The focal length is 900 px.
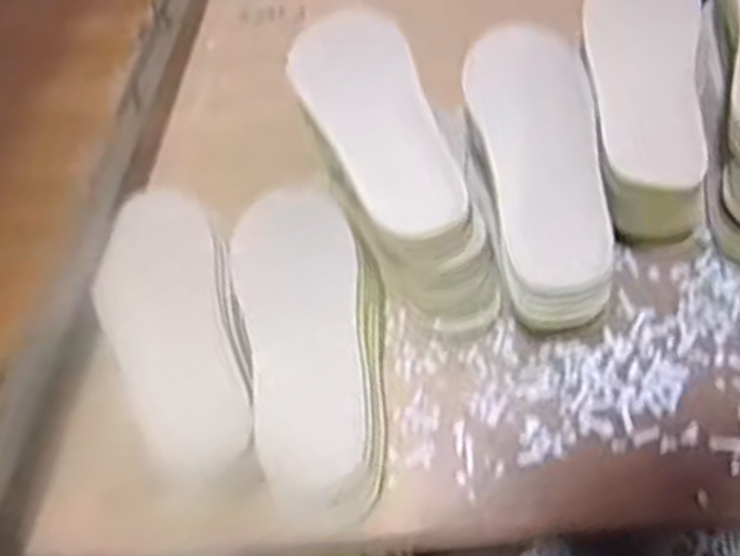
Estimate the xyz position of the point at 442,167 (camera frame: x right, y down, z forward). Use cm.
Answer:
(5.0, -7.3, 60.5)

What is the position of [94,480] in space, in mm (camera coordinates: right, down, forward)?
(-169, 130, 615)

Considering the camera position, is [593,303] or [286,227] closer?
[593,303]

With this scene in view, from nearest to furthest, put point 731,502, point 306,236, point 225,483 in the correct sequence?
point 731,502 < point 225,483 < point 306,236

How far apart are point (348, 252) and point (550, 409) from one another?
0.180 m

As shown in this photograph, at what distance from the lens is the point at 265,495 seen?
574 mm

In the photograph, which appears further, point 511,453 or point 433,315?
point 433,315

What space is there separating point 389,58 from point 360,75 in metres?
0.025

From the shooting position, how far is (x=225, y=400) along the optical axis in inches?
23.64

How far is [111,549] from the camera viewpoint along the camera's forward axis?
58.8 centimetres

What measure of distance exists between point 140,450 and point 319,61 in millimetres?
292

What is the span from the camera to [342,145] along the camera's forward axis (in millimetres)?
629

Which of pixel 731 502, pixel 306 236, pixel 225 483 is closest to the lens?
pixel 731 502

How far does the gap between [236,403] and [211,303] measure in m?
0.083

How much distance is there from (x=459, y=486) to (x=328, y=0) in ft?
1.705

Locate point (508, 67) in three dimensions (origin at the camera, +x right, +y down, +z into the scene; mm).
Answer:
(99, -148, 636)

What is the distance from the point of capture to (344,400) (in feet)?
1.921

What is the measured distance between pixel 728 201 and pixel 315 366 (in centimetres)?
29.8

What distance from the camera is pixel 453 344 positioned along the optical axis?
0.632m

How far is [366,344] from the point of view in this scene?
2.035 feet

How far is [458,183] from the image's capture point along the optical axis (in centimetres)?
59.4

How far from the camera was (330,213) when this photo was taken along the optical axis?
2.229ft

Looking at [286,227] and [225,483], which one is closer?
[225,483]
